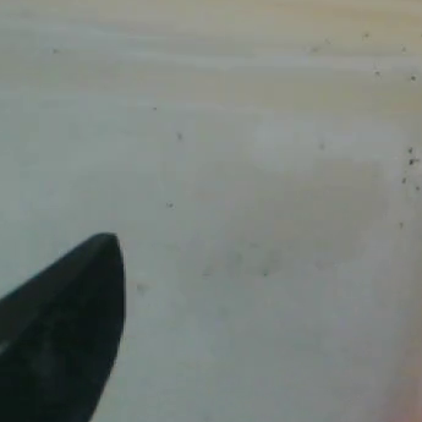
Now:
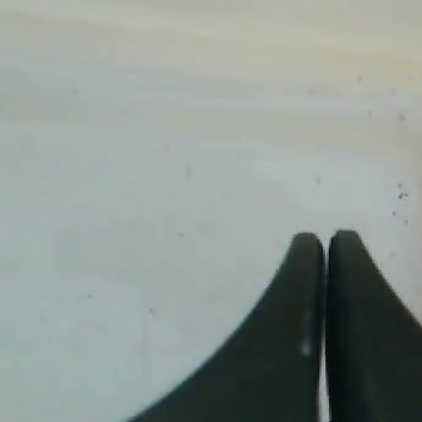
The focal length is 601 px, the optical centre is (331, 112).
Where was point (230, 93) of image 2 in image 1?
[222, 51]
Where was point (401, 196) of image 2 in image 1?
[412, 162]
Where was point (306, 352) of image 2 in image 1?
on the gripper
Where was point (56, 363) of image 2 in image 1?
hidden
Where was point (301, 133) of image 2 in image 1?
[302, 95]
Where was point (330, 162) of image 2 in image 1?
[334, 126]
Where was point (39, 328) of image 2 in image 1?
hidden
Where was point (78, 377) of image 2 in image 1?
hidden
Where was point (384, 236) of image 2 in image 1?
[393, 206]
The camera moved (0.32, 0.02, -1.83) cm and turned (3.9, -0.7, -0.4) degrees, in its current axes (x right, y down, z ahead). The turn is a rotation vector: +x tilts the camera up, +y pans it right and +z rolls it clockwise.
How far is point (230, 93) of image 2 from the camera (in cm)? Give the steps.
Match in image 1: (222, 51)
Lens distortion: small
With the camera's turn undone = (222, 51) rotated by (-3.9, 0.7, 0.4) degrees = (230, 91)
Parallax in y = 91 − 93 = -2 px, too small to triangulate
Depth ≈ 18.8 cm
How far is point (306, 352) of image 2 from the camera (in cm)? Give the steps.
Match in image 1: it moves with the camera, so can't triangulate
Depth ≈ 7.6 cm
